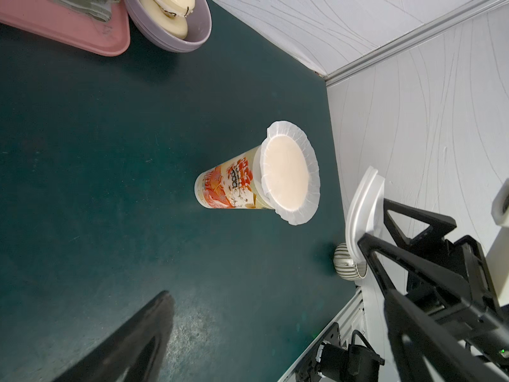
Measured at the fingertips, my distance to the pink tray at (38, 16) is 14 inches.
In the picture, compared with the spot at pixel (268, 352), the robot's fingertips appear higher.
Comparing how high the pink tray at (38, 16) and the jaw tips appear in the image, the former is higher.
